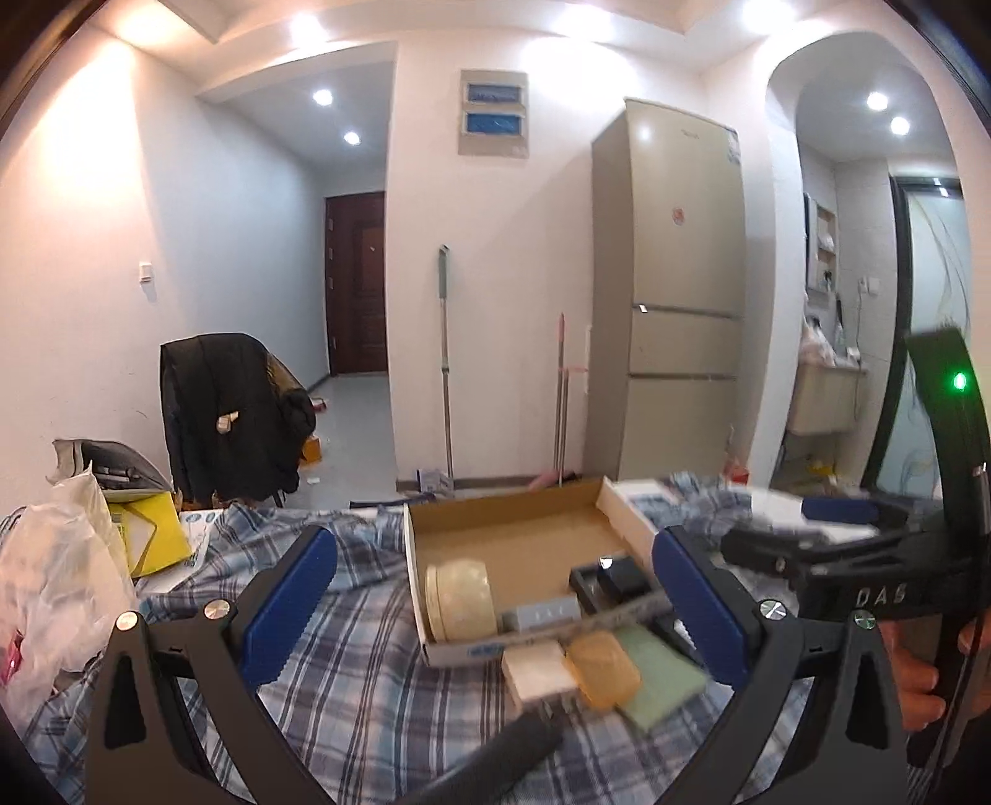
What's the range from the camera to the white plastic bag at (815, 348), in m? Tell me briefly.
The white plastic bag at (815, 348) sits about 1.382 metres away.
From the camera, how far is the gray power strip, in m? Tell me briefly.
0.247 metres.
